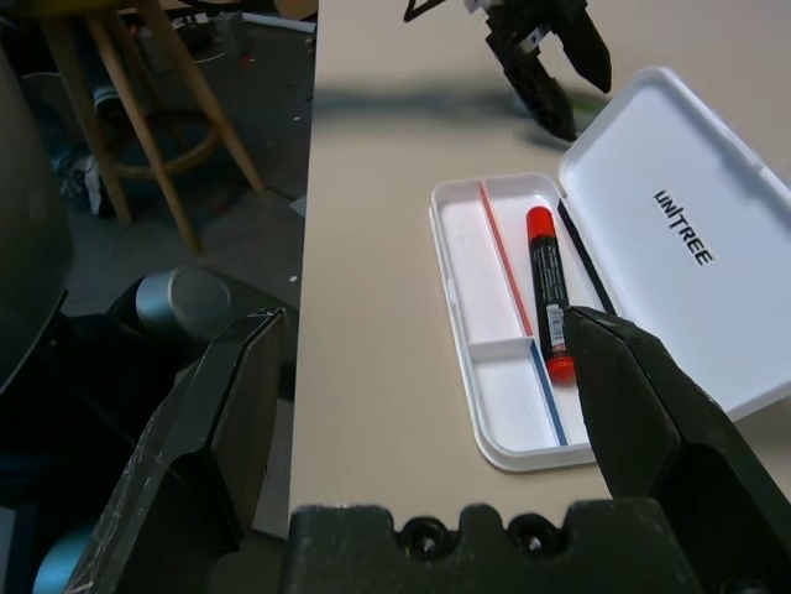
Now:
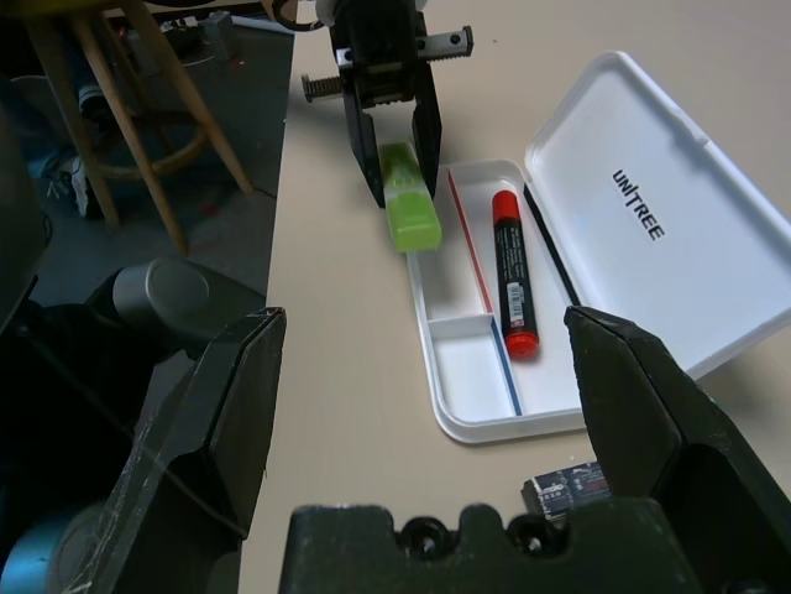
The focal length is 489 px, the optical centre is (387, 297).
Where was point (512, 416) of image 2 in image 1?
[557, 445]
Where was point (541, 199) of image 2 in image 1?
[578, 217]
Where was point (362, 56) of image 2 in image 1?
moved
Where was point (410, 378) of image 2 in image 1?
[450, 402]
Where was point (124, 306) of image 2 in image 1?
[147, 315]
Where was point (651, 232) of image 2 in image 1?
[698, 256]
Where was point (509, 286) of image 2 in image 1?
[549, 308]
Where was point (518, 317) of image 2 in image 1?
[559, 341]
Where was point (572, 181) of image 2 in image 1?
[611, 199]
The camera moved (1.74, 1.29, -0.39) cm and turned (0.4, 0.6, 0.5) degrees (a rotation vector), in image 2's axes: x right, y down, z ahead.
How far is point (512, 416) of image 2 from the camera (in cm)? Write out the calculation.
Same point in image 1: (557, 445)
Lens distortion: small
Corrected for the turn = (557, 445) rotated by (-0.4, -0.6, -0.5) degrees = (553, 447)
Shift in x = 553 - 512 = 41 px
Pixels from centre = 553 - 387 = 166 px
Depth = (focal length · move right - pixels from centre · move ahead) / shift = (489 · 1.74 - 166 · (-0.39)) / 41 = (850.86 - (-64.74)) / 41 = 915.6 / 41 = 22.3 cm
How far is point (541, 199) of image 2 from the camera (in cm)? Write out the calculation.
Same point in image 1: (578, 217)
Lens distortion: small
Corrected for the turn = (578, 217) rotated by (-0.4, -0.6, -0.5) degrees = (571, 219)
Shift in x = 571 - 541 = 30 px
Pixels from centre = 571 - 387 = 184 px
Depth = (focal length · move right - pixels from centre · move ahead) / shift = (489 · 1.74 - 184 · (-0.39)) / 30 = (850.86 - (-71.76)) / 30 = 922.62 / 30 = 30.8 cm
